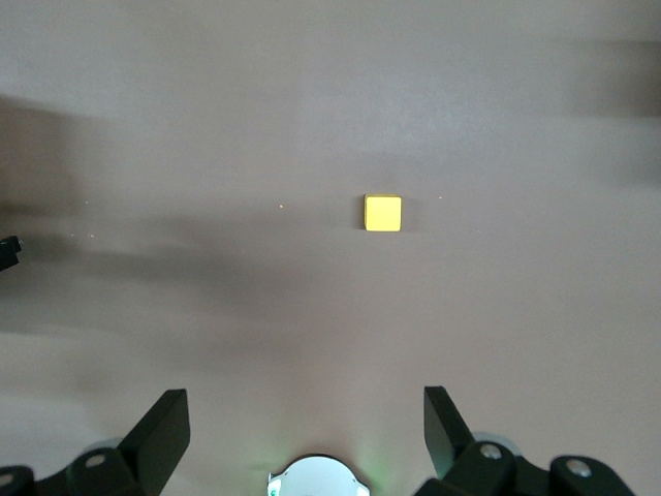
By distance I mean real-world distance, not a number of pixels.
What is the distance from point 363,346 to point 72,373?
1.710 feet

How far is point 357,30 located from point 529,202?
362 mm

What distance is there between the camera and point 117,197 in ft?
2.08

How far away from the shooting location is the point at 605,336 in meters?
0.66

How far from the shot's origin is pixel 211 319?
67.5 centimetres

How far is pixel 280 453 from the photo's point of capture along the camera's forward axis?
0.73 meters

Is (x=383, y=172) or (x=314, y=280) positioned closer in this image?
(x=383, y=172)

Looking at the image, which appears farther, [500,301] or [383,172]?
[500,301]

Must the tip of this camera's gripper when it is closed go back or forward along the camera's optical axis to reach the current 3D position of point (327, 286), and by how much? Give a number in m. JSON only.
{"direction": "forward", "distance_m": 0.491}

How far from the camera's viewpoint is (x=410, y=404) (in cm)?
70.0

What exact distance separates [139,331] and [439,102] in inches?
24.15

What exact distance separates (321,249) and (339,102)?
0.23 m

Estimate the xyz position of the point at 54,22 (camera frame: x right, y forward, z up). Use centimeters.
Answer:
(-40.5, 57.6, 33.0)

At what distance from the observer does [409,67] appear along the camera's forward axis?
1.889 ft

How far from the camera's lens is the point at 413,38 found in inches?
22.32

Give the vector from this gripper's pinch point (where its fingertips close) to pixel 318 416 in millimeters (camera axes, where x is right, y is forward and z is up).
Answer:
(-15, 548, -239)

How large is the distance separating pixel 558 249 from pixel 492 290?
12.0 cm

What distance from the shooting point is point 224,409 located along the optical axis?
71.5 centimetres

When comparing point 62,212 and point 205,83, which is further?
point 62,212

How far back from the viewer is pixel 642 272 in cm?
63.2

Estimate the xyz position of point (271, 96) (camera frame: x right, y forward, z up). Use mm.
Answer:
(-92, 591, 227)

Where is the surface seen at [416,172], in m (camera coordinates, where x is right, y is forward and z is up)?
(0.127, 0.609, 0.118)

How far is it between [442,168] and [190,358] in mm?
526

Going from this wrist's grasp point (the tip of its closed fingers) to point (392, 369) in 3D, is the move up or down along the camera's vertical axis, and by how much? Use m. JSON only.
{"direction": "down", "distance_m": 0.146}

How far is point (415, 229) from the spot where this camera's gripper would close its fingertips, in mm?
494
